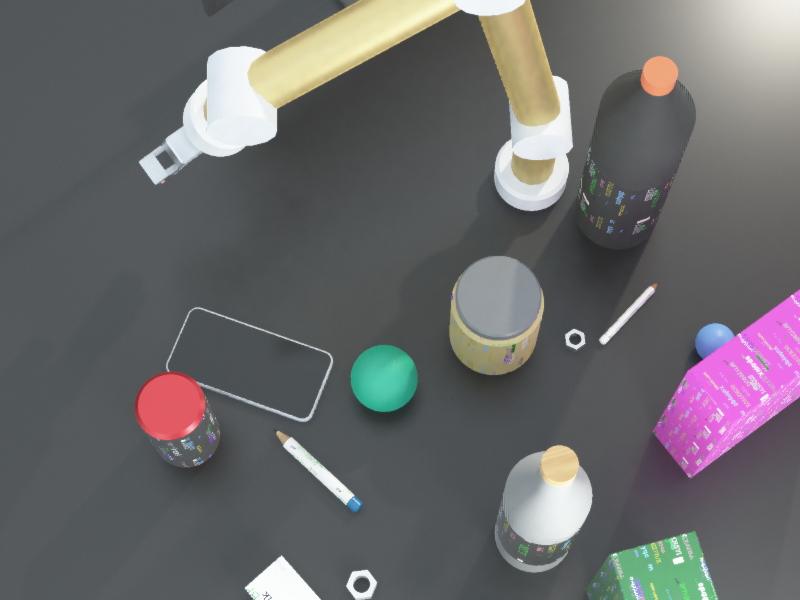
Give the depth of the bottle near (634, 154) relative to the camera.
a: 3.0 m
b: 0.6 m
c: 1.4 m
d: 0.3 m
c

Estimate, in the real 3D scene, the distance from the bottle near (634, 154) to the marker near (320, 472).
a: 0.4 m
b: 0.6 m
a

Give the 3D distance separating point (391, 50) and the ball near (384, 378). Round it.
0.4 m

